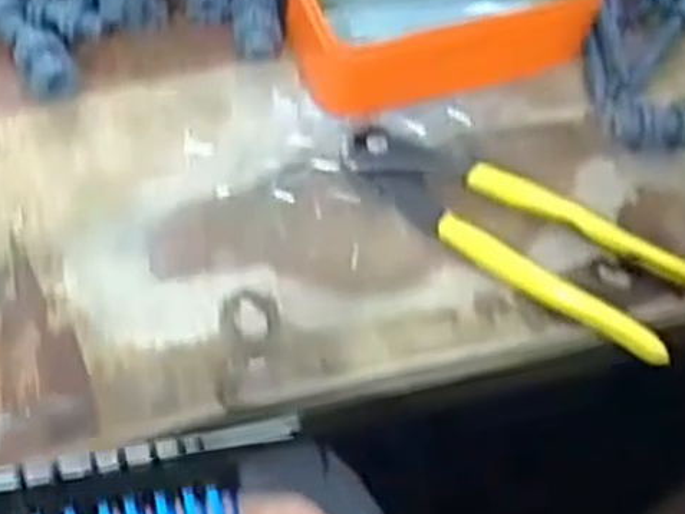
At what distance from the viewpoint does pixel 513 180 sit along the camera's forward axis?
0.473 metres

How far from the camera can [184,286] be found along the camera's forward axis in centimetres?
44.4

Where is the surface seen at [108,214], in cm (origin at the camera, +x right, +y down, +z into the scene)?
(-10.7, -1.9, 45.7)

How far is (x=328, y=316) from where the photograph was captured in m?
0.446

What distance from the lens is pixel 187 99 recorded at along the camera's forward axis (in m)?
0.492

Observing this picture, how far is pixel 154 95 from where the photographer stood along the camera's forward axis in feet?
1.614

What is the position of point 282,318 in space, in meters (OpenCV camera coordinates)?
(-0.026, 0.026, 0.443)

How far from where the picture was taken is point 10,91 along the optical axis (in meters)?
0.485

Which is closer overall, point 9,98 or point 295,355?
point 295,355

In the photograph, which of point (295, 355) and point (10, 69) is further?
point (10, 69)

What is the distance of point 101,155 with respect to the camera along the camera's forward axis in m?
0.472

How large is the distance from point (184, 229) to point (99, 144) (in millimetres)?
63

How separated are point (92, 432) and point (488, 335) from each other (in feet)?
0.571

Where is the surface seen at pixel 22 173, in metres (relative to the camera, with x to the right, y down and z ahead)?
(-0.149, -0.039, 0.463)

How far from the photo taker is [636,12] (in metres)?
0.549

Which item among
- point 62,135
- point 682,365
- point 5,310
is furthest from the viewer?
point 682,365

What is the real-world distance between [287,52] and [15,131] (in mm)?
142

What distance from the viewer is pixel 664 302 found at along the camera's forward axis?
0.464 metres

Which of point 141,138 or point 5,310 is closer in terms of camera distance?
point 5,310

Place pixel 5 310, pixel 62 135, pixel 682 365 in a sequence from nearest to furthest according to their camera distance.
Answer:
pixel 5 310
pixel 62 135
pixel 682 365

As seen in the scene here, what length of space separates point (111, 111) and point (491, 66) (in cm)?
18.9

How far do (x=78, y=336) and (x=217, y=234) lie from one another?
0.077 meters

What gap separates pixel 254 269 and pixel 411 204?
8.0cm
